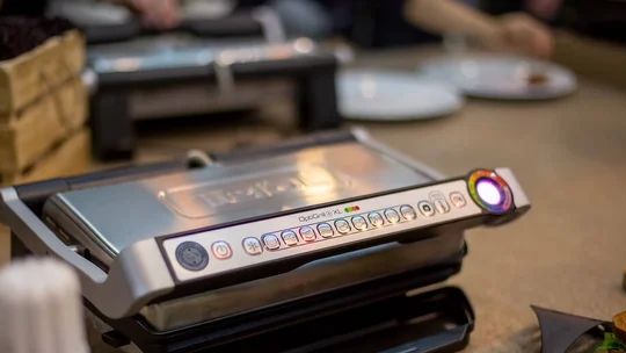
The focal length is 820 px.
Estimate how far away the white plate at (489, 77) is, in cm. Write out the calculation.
Endpoints: (419, 71), (576, 80)
Real size ≈ 32.0 cm
Apparent size = √((576 - 419)² + (80 - 71)²) = 157 px
Depth = focal length · real size / apparent size = 820 · 32.0 / 157 = 167.1 cm
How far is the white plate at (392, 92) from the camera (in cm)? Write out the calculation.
Endpoints: (336, 94), (463, 99)
Real size ≈ 23.1 cm
Apparent size = √((463 - 336)² + (99 - 94)²) = 127 px
Depth = focal length · real size / apparent size = 820 · 23.1 / 127 = 149.1 cm
